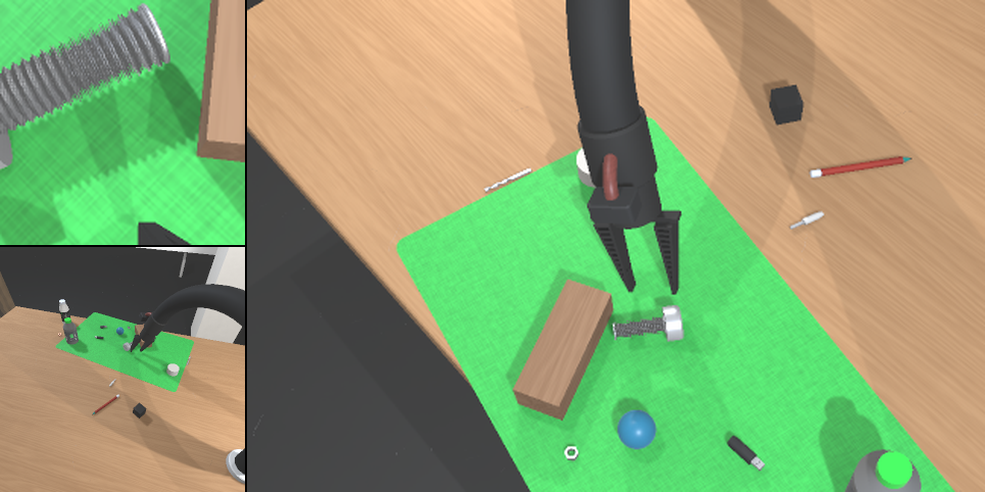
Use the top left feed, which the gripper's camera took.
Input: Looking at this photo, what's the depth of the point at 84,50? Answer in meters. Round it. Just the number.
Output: 0.15
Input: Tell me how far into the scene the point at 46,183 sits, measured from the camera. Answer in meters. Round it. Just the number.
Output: 0.17
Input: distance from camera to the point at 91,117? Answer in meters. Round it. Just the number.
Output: 0.17
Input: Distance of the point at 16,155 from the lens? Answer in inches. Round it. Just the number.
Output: 7
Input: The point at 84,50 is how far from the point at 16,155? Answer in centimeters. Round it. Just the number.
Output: 5
